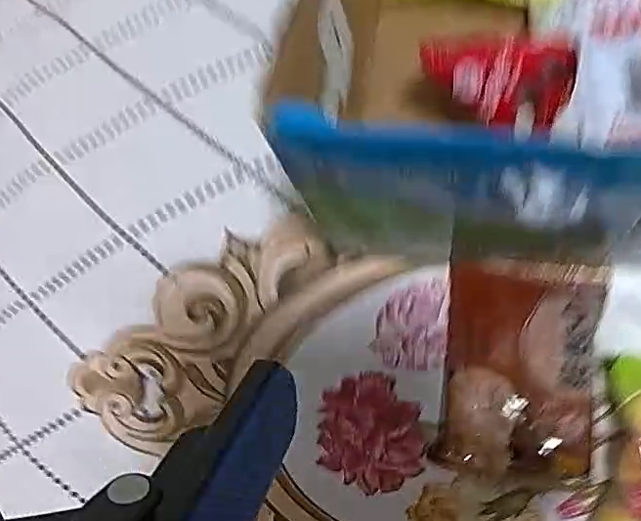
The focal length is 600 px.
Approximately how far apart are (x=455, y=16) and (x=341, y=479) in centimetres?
21.0

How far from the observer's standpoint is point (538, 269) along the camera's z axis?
214 millimetres

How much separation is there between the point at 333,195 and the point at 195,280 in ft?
0.325

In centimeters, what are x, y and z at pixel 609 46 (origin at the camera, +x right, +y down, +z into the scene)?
(11.9, -9.1, 22.0)

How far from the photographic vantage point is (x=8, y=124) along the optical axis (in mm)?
291

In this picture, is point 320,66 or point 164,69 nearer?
point 320,66

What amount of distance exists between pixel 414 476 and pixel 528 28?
200 millimetres

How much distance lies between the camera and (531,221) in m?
0.170

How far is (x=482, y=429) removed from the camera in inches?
8.54

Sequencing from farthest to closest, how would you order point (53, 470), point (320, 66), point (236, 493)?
point (53, 470) > point (320, 66) > point (236, 493)

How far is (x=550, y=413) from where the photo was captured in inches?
8.31

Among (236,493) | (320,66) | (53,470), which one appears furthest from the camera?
(53,470)

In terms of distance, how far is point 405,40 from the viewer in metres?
0.264

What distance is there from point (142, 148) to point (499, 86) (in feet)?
0.533

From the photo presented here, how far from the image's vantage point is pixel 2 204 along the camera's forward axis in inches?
10.98

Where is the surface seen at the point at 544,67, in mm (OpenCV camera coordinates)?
(82, -72, 204)

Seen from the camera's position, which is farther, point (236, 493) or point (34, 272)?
point (34, 272)

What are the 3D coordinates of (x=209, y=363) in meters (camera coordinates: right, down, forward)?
(-0.047, 0.042, 0.244)

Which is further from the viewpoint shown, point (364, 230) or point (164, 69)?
point (164, 69)

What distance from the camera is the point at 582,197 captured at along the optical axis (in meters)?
0.148

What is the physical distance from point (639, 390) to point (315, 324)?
0.130 metres

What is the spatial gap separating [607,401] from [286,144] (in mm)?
156

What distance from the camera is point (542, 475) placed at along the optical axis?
210 millimetres
